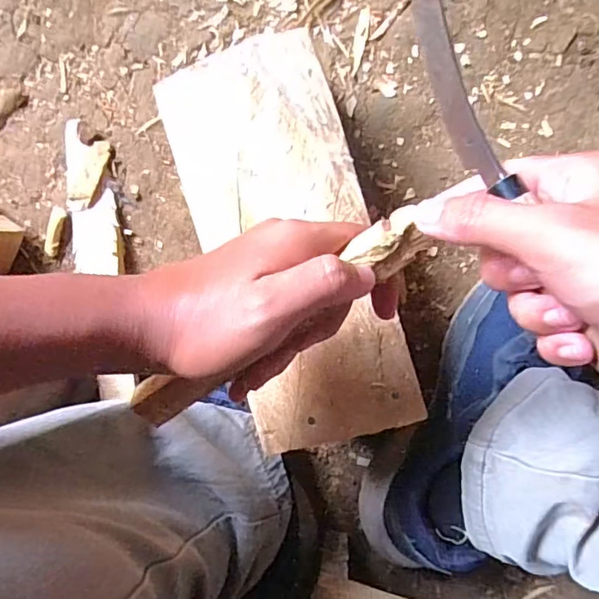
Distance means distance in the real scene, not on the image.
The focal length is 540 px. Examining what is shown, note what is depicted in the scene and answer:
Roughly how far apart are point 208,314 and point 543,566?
297 millimetres

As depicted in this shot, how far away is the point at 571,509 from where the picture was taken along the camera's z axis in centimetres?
32.3

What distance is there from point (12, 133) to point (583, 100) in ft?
1.683

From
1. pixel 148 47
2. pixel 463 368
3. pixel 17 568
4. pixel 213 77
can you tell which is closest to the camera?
pixel 17 568

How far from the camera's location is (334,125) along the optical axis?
36.6cm

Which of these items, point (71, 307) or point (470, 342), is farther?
point (470, 342)

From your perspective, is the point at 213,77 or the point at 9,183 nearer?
the point at 213,77

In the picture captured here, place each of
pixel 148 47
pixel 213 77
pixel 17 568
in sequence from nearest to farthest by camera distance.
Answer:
1. pixel 17 568
2. pixel 213 77
3. pixel 148 47

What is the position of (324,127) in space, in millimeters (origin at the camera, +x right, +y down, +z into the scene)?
(17, -115, 365)

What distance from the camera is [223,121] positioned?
0.365 metres

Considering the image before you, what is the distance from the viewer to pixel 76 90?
0.505 metres

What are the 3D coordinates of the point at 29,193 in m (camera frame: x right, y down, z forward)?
(-0.260, -0.102, 0.525)

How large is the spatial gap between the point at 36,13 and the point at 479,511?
56.0 centimetres

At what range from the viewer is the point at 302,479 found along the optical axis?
51.8 centimetres

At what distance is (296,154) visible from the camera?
364 millimetres

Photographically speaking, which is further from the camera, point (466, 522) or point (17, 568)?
point (466, 522)

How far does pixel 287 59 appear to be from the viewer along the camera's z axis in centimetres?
36.5

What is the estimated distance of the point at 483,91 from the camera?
1.512ft

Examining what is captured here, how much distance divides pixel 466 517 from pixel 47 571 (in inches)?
11.28

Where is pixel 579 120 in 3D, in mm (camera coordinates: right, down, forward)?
(235, -150, 457)

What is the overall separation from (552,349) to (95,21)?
47.9cm

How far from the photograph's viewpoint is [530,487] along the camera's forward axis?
0.334 meters

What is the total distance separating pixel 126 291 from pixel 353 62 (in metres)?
0.336
